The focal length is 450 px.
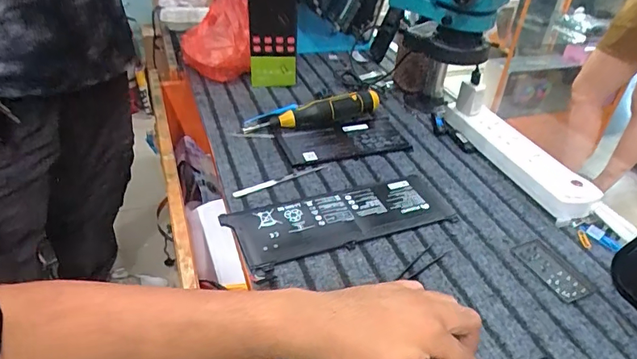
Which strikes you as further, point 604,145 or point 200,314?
point 604,145

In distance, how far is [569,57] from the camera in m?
1.85

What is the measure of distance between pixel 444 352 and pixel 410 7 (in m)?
0.66

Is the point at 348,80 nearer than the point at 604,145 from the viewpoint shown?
Yes

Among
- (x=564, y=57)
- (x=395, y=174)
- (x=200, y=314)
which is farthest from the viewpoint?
(x=564, y=57)

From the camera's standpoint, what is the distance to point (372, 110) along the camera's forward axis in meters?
0.72

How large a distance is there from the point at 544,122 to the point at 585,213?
1.32 m

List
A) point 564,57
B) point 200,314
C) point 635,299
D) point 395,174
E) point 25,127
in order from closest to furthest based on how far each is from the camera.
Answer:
point 200,314
point 635,299
point 395,174
point 25,127
point 564,57

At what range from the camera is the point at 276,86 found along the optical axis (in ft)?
2.68

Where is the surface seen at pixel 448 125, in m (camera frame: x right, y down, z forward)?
(0.205, -0.085, 0.716)

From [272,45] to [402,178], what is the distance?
324mm

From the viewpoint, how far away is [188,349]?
12.33 inches

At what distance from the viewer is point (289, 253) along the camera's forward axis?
476mm

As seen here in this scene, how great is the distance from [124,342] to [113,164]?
783 millimetres

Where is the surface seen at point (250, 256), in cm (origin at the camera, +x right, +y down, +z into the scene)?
(-7.0, 7.9, 46.8)

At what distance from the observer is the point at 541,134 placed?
5.657 feet

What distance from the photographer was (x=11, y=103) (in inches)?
27.92

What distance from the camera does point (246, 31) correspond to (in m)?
0.82

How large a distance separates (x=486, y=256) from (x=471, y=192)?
116 mm

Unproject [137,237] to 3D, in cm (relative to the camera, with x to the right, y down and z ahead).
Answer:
(-67.0, 21.5, 167.4)

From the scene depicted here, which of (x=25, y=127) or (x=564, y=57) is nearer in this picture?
(x=25, y=127)

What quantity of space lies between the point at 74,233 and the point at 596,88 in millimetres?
1706

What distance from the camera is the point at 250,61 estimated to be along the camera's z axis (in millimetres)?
772
